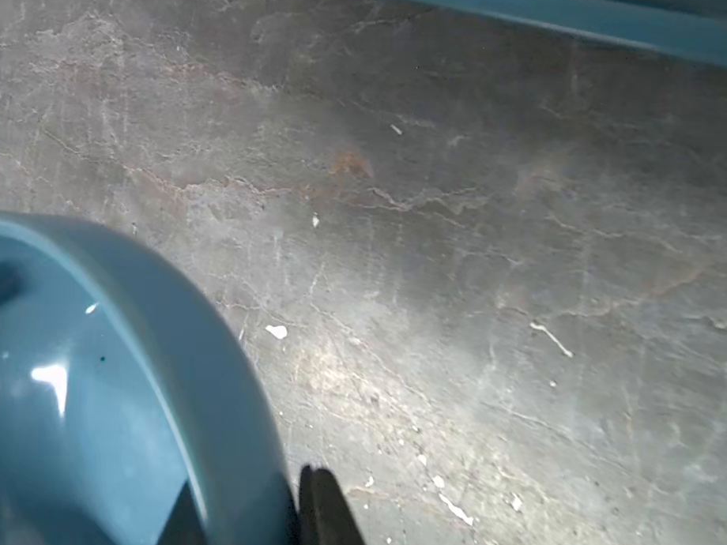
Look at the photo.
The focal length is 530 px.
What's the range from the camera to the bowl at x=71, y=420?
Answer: 0.138 meters
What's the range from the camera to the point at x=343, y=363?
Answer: 0.244 meters
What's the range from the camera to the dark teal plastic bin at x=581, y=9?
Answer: 0.124 meters
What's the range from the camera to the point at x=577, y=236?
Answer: 0.200 meters
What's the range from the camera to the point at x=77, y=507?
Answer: 0.140 meters
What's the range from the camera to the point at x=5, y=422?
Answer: 0.137 meters
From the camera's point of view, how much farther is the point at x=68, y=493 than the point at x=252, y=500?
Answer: 0.058 meters
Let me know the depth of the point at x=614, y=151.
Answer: 0.192 meters
